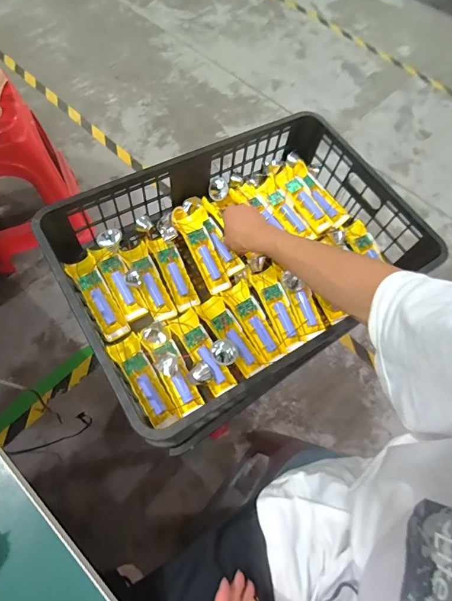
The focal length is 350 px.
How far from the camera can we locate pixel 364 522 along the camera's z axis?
1.263 feet

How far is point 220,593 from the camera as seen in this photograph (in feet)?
1.186

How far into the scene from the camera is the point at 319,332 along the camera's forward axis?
2.044 ft

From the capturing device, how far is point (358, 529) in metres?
0.383

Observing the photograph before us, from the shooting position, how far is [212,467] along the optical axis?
1.013 meters

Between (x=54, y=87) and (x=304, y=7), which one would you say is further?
(x=304, y=7)

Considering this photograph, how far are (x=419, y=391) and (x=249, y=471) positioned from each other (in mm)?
859

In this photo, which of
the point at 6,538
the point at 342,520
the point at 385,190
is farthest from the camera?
the point at 385,190

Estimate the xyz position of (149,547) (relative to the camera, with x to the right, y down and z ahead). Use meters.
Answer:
(-0.208, 0.674, 0.957)

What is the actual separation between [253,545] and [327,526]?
0.294ft

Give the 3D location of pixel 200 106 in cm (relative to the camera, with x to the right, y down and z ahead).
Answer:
(-11.8, -89.5, 161.1)

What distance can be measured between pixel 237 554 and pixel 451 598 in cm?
24.4

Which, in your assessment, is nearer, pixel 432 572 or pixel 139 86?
pixel 432 572

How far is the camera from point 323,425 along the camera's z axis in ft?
3.696

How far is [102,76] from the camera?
5.717 feet

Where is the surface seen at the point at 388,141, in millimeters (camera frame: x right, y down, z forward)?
(779, -763, 1678)

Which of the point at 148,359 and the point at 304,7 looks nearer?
the point at 148,359

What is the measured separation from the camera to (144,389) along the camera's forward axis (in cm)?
54.1

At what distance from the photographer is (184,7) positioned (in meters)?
2.100

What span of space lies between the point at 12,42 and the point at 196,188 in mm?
1875

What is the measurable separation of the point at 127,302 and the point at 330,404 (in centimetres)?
82.3

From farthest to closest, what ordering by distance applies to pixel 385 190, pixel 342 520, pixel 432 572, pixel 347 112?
pixel 347 112 → pixel 385 190 → pixel 342 520 → pixel 432 572

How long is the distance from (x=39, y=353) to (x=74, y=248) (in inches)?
25.97
